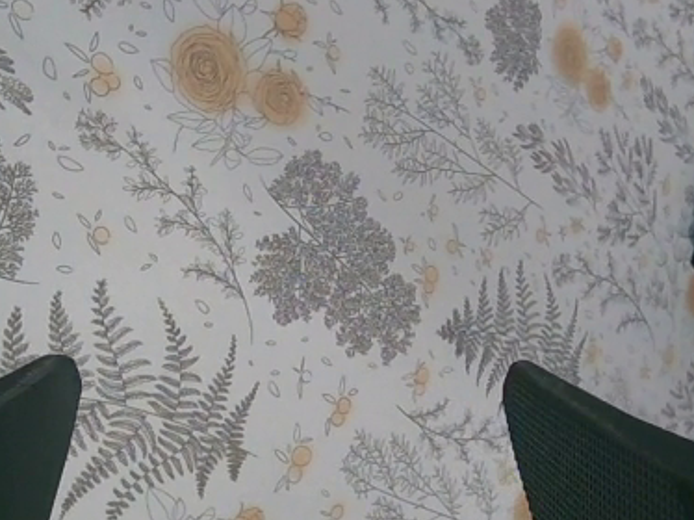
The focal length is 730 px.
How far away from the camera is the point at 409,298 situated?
0.423 meters

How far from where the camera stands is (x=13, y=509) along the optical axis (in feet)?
0.369

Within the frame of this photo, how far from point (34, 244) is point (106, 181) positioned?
0.041 metres

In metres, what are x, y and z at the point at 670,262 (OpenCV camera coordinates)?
(0.265, 0.003, 0.618)

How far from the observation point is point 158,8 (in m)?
0.319

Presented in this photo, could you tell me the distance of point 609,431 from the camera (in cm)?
10.4

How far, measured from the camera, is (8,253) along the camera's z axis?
0.914 ft

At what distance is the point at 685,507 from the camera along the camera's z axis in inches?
3.25

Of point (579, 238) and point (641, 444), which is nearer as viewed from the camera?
point (641, 444)

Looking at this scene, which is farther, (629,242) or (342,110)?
(629,242)

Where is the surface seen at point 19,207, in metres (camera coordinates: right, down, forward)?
(-0.130, -0.021, 0.281)

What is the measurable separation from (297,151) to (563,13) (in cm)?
25.0

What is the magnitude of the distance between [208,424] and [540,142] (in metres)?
0.296

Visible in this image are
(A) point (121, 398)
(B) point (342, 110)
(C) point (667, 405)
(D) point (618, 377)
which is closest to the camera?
(A) point (121, 398)

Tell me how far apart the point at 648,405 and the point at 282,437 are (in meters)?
0.365

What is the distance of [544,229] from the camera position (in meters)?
0.505

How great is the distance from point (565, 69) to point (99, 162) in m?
0.343

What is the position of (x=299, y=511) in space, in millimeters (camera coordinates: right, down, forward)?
(-25, 132, 375)

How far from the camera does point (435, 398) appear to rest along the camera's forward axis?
0.440 metres

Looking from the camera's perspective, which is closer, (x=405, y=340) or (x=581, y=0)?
(x=405, y=340)

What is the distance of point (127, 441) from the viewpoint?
313 millimetres

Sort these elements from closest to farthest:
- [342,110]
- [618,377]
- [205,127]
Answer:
[205,127]
[342,110]
[618,377]

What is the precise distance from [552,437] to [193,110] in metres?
0.252
